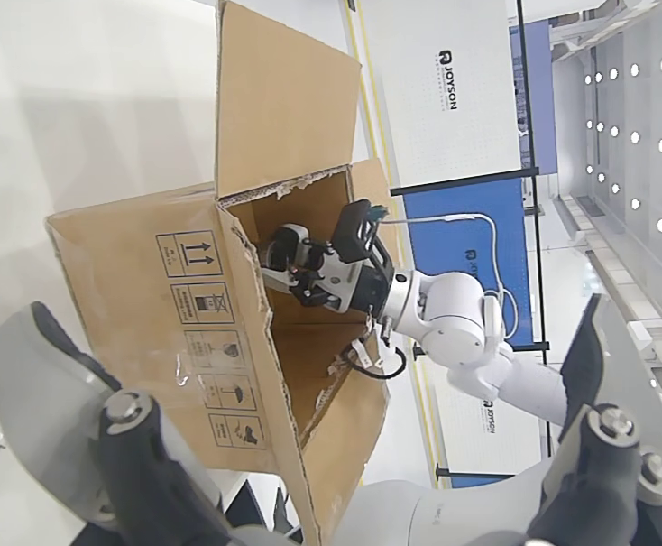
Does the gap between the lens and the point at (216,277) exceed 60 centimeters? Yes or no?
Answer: No
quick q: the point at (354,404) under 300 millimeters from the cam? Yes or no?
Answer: No
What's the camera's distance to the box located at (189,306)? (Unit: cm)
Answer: 33.6 centimeters
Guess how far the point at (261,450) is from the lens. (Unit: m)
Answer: 0.359 meters
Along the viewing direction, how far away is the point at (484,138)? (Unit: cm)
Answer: 297.8 centimeters
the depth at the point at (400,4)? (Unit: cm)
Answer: 288.6 centimeters
